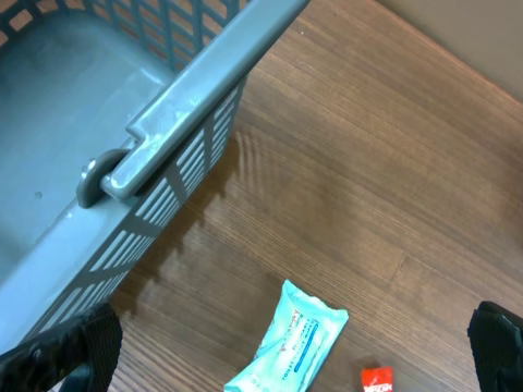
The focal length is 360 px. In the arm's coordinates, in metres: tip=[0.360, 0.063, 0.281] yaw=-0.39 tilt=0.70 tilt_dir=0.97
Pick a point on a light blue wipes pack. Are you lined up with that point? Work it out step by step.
Light blue wipes pack: at (307, 325)
Where the gripper would land if lowered straight down: (246, 289)
Gap right in the picture: about 0.062 m
Gap up in the picture: about -0.035 m
Picture right, in the arm's axes = (cos(yaw), sin(yaw)) = (cos(-0.39), sin(-0.39)) = (0.925, -0.380)
Picture up, in the arm's axes = (-sin(yaw), cos(yaw)) = (0.380, 0.925)
Move = gap right * picture right + gap up * picture up = 0.062 * (0.925, -0.380) + (-0.035) * (0.380, 0.925) = (0.044, -0.056) m
New position = tip + move = (0.360, 0.063) + (0.044, -0.056) = (0.404, 0.007) m
Length of the move = sqrt(0.044^2 + (-0.056)^2) = 0.071 m
Lined up (within 0.02 m)? 0.071 >= 0.02, so no
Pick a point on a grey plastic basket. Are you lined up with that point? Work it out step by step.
Grey plastic basket: at (64, 77)
Where the gripper would land if lowered straight down: (246, 289)
Gap right in the picture: about -0.195 m
Gap up in the picture: about 0.209 m
Picture right, in the arm's axes = (cos(yaw), sin(yaw)) = (cos(-0.39), sin(-0.39)) = (0.925, -0.380)
Picture up, in the arm's axes = (-sin(yaw), cos(yaw)) = (0.380, 0.925)
Move = gap right * picture right + gap up * picture up = -0.195 * (0.925, -0.380) + 0.209 * (0.380, 0.925) = (-0.101, 0.267) m
New position = tip + move = (0.360, 0.063) + (-0.101, 0.267) = (0.259, 0.330) m
Length of the move = sqrt((-0.101)^2 + 0.267^2) = 0.285 m
Lined up (within 0.02 m)? 0.285 >= 0.02, so no
